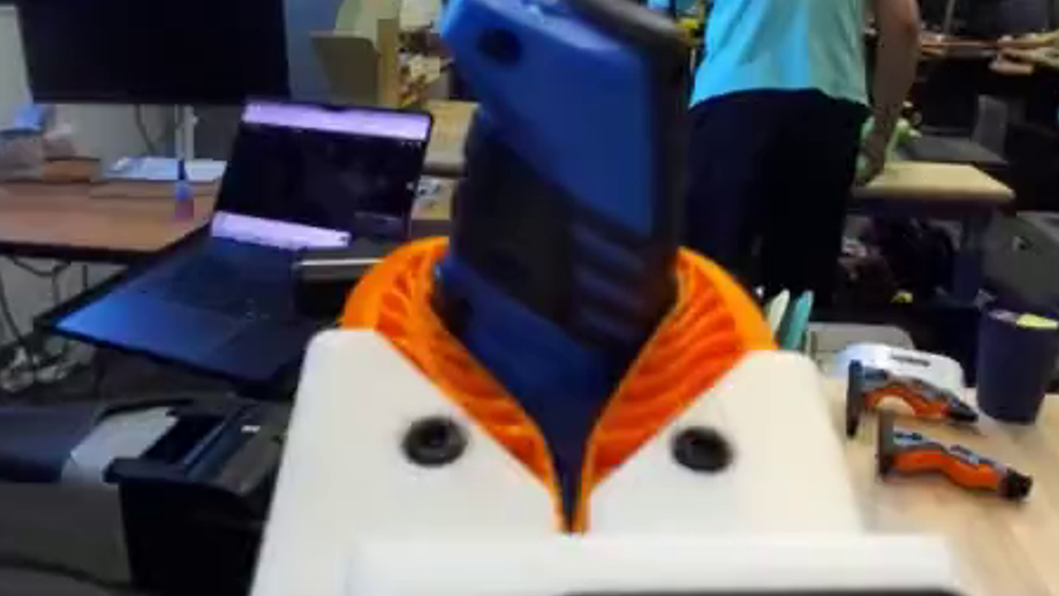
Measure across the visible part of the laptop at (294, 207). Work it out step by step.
Real size ≈ 38.0 cm
Endpoints: (162, 358), (380, 110)
Size in pixels = √((380 - 162)² + (358 - 110)²) = 330 px
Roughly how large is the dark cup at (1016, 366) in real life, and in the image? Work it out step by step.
Real size ≈ 9.1 cm
Endpoints: (1010, 422), (1021, 328)
Size in pixels = √((1021 - 1010)² + (422 - 328)²) = 95 px
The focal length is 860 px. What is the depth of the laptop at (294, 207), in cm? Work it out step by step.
Depth = focal length × real size / size in pixels = 860 × 38.0 / 330 = 99.0 cm
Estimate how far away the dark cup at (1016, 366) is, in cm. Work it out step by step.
Depth = focal length × real size / size in pixels = 860 × 9.1 / 95 = 82.4 cm
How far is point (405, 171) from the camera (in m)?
1.044
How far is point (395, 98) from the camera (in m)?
2.407
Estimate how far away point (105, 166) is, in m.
1.816
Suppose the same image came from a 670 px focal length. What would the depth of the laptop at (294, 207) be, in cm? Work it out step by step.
Depth = focal length × real size / size in pixels = 670 × 38.0 / 330 = 77.2 cm
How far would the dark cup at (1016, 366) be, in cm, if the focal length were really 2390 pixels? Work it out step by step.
Depth = focal length × real size / size in pixels = 2390 × 9.1 / 95 = 228.9 cm
